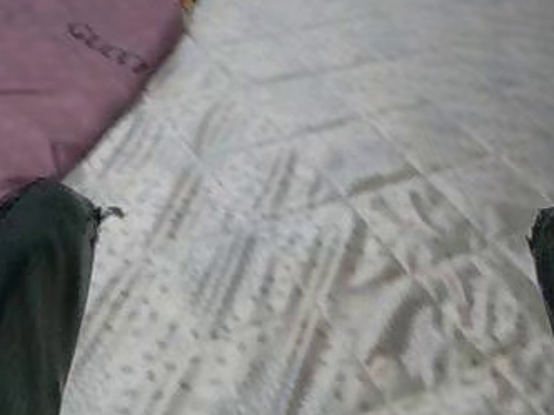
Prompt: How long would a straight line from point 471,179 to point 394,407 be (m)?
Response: ~0.283m

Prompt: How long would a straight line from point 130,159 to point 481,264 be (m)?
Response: ~0.330m

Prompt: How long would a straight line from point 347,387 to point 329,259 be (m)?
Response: ~0.121m

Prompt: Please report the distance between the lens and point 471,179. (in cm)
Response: ~68.3cm

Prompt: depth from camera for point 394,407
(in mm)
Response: ~486mm

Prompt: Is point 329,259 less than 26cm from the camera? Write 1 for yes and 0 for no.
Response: 0

